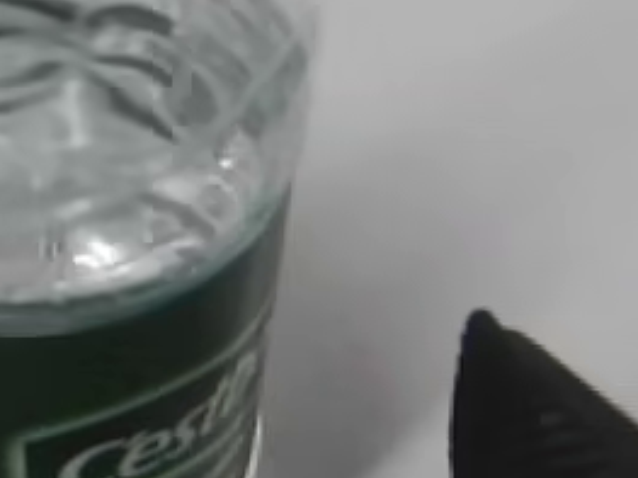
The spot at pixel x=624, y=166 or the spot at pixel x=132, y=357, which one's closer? spot at pixel x=132, y=357
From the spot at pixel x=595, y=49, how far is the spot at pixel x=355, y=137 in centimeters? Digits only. 6
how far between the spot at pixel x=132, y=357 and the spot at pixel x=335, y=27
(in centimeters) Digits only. 17
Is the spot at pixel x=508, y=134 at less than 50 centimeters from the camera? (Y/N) Y
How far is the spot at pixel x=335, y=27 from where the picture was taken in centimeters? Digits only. 27
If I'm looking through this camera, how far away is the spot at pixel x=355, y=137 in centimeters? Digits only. 25
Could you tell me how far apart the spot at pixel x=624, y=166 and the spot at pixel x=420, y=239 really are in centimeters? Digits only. 5
